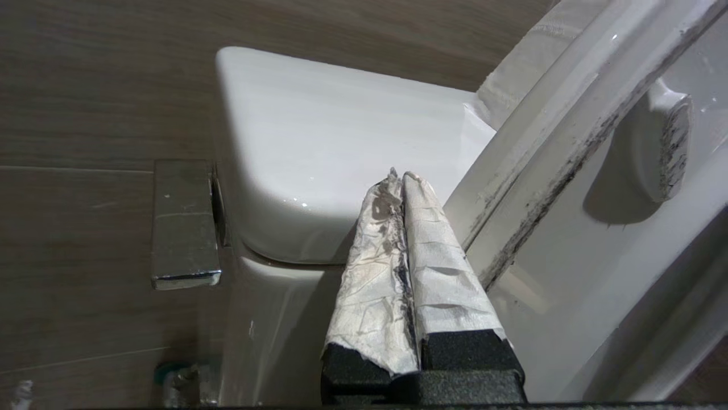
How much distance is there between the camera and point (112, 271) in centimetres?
44.7

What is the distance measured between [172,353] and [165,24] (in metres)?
0.502

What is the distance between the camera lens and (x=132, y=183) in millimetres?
384

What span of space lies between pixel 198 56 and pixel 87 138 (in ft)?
0.423

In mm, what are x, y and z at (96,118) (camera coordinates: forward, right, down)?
(329, -245, -84)

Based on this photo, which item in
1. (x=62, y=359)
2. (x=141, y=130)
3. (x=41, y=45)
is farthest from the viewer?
(x=62, y=359)

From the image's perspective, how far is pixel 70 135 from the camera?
1.079 feet

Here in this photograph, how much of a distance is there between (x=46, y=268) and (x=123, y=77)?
248 millimetres

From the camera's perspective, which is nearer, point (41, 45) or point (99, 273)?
point (41, 45)

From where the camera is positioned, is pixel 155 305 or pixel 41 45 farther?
pixel 155 305

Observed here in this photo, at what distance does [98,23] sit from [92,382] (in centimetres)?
54.3

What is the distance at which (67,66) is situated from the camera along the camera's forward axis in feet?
0.971

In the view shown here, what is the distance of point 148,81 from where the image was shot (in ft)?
1.078

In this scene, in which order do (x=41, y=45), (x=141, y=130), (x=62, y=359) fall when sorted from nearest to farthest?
(x=41, y=45), (x=141, y=130), (x=62, y=359)

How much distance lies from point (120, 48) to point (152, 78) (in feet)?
0.108

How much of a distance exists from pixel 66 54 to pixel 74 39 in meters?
0.015

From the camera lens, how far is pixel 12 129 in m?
0.307

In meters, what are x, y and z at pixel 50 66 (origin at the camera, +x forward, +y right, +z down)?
(0.291, -0.254, -0.116)

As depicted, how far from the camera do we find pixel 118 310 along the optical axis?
49.1 cm

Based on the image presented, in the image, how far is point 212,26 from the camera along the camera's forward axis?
323 mm

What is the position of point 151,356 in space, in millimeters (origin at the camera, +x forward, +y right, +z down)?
(575, -340, 228)

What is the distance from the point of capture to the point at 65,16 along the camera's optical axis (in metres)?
0.277

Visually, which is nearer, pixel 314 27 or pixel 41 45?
pixel 41 45
